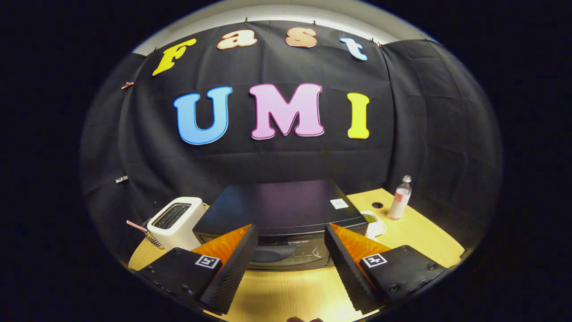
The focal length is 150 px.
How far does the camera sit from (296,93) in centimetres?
62.6

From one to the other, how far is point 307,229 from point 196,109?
71.7 cm

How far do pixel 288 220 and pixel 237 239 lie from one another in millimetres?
136

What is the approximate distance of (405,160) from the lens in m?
0.804

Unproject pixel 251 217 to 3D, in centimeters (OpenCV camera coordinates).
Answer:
(-6.7, 10.2, 23.8)

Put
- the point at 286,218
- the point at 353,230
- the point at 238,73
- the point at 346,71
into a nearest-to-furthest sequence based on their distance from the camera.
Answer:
the point at 353,230 < the point at 286,218 < the point at 238,73 < the point at 346,71

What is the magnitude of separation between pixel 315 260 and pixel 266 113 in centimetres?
65.6

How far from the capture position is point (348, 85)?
0.668 m

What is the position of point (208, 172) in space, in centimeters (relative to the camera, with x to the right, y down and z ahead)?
(-39.9, 3.3, 63.4)

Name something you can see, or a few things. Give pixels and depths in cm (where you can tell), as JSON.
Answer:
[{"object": "clear bottle", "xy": [400, 197]}, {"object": "thin striped stick", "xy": [136, 226]}, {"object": "wooden table", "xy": [286, 290]}, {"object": "oven", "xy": [286, 210], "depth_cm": 26.1}, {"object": "small white label", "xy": [339, 203], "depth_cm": 27.3}, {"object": "small white dish", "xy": [373, 223], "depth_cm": 40.5}]

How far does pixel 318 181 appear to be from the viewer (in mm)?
393

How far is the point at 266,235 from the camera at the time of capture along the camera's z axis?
0.193 meters

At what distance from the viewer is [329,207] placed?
10.34 inches

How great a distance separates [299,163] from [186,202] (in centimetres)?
54.0

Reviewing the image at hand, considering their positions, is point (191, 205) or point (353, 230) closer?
point (353, 230)

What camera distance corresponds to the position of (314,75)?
618 mm

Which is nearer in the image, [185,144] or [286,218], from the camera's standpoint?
[286,218]

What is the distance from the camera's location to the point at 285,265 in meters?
0.257
